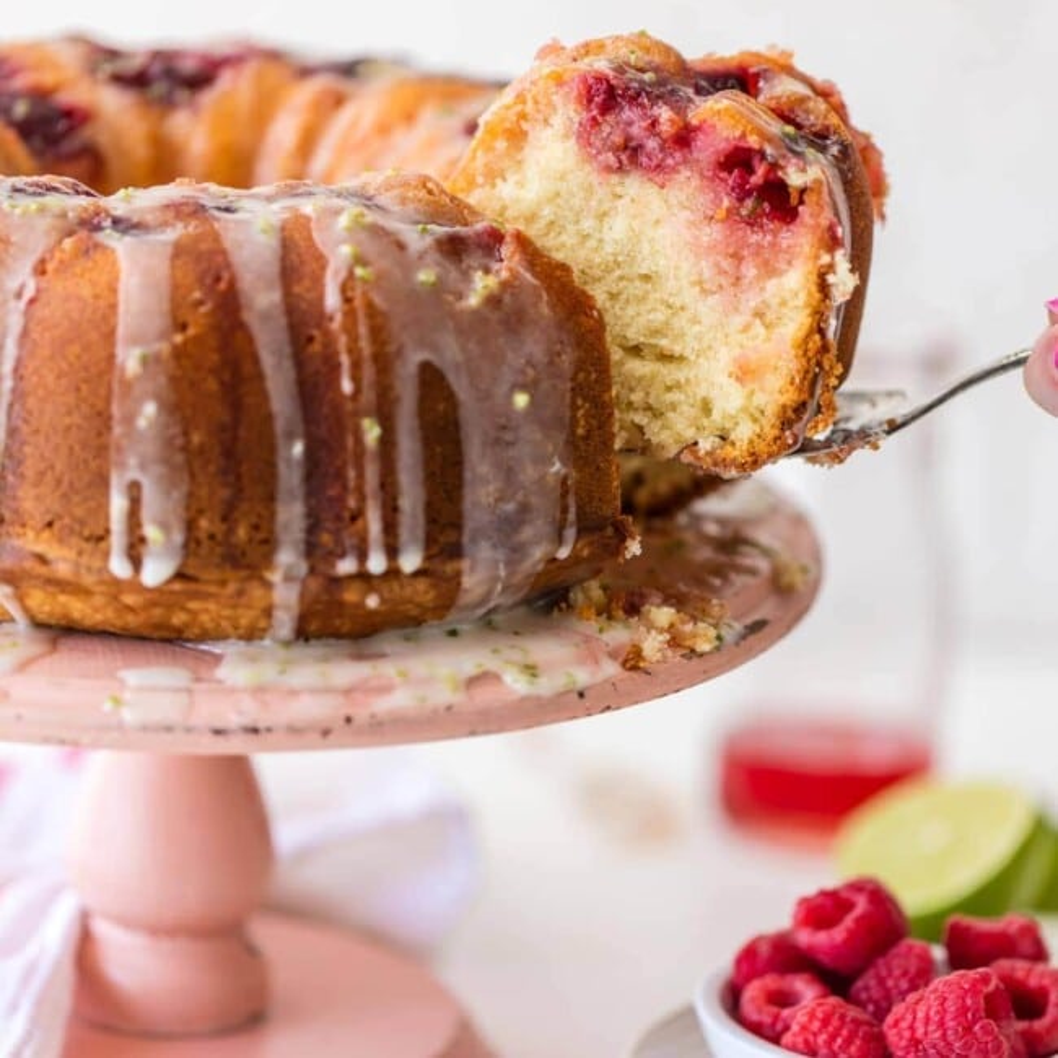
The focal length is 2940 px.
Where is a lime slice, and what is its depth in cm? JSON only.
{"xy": [951, 850], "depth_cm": 68.7}
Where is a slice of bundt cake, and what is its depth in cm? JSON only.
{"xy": [687, 240], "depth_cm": 51.1}
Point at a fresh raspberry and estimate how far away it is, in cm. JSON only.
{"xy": [956, 1019], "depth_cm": 50.6}
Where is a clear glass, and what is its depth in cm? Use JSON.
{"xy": [853, 632], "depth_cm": 85.1}
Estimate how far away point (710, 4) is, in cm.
98.0
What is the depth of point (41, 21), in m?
1.045
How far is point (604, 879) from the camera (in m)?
0.750
